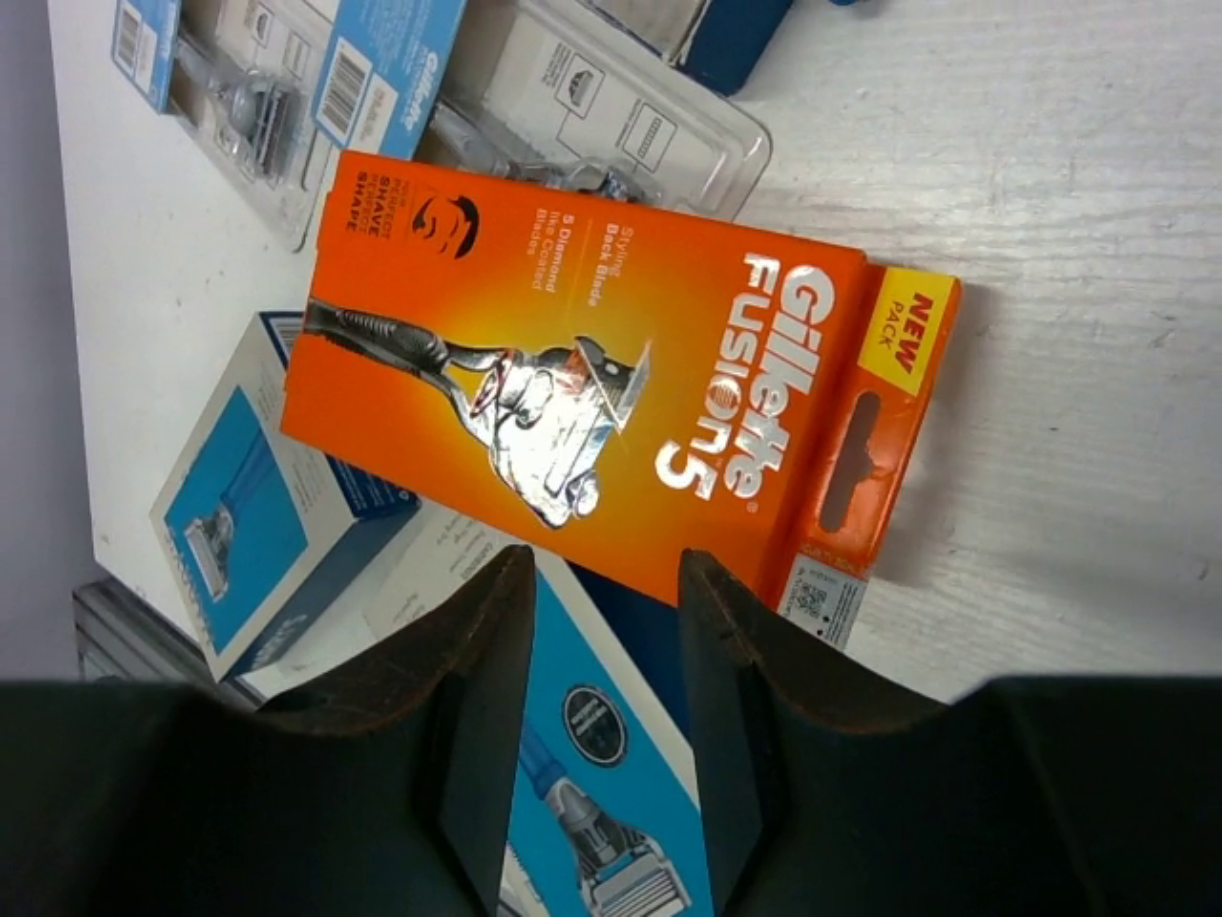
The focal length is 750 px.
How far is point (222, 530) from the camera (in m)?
0.393
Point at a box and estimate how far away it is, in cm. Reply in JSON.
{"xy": [264, 524], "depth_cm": 36.4}
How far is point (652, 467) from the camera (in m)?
0.203
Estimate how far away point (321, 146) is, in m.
0.346
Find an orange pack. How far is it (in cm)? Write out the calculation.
Pixel: (625, 383)
Endpoints: (573, 561), (651, 208)
Size in pixels = sqrt((651 - 573)^2 + (561 - 208)^2) = 362 px
Physical size: about 9.9 cm
Depth = focal length * physical size / size in pixels = 750 * 9.9 / 362 = 20.5 cm
